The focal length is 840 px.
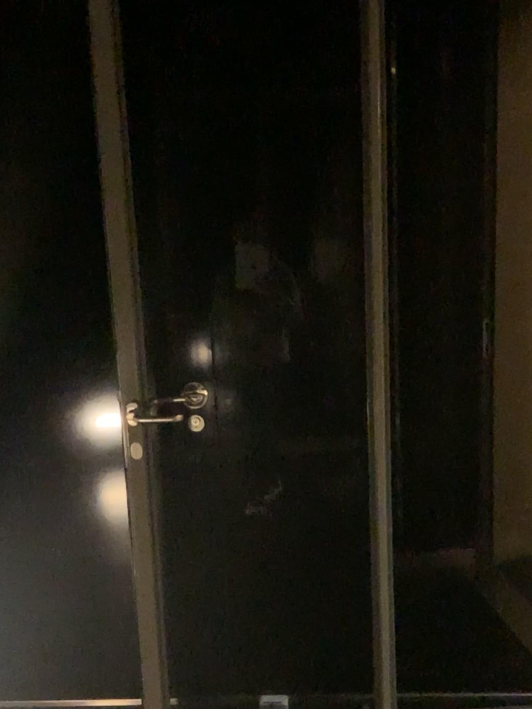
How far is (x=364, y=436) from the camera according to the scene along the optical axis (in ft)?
7.54

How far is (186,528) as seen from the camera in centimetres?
255

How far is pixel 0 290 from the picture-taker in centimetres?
251

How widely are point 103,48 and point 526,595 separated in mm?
1941

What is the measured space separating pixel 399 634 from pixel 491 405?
766mm

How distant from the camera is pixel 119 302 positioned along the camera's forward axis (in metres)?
2.26

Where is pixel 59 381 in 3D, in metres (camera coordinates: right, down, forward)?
(-0.61, 0.08, 2.52)

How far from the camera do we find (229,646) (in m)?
2.62

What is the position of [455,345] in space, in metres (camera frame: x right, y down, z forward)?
(0.54, -0.02, 2.40)

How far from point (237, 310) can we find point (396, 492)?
0.70 meters

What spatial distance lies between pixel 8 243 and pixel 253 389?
82 cm

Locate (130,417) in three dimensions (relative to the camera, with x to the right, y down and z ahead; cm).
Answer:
(-36, 17, 229)

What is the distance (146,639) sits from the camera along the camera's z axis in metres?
2.38

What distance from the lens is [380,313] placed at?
2245 mm

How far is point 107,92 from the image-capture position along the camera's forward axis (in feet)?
7.28

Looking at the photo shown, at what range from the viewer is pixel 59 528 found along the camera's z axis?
2.59 m
